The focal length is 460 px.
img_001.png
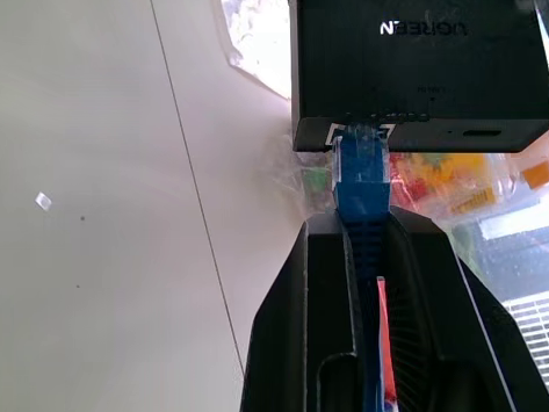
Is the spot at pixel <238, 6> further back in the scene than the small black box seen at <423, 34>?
Yes.

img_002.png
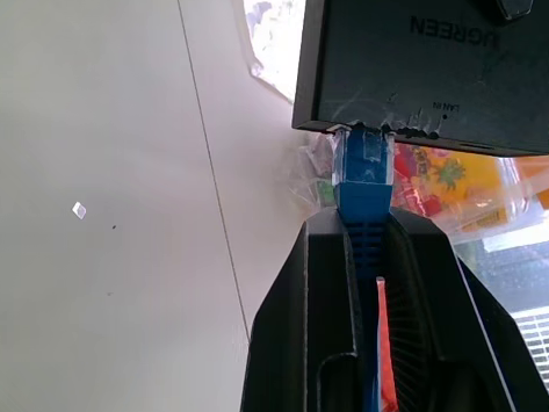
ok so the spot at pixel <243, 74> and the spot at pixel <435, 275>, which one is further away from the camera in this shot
The spot at pixel <243, 74>.

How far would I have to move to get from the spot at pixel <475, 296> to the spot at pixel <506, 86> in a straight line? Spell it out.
Five centimetres.

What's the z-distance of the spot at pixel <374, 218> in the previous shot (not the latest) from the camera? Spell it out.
Nine centimetres.

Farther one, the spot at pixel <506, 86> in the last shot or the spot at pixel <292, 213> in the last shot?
The spot at pixel <292, 213> in the last shot.

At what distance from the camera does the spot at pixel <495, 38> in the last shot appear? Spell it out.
Nine centimetres.

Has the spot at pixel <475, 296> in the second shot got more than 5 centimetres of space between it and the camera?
Yes.

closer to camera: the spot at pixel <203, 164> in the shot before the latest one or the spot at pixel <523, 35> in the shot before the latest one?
The spot at pixel <523, 35> in the shot before the latest one.

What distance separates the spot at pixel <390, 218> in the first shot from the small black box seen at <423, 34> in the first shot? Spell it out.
Four centimetres.

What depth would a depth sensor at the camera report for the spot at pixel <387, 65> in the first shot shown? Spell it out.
Nine centimetres.

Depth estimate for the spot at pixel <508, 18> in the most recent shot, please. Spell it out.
Nine centimetres.

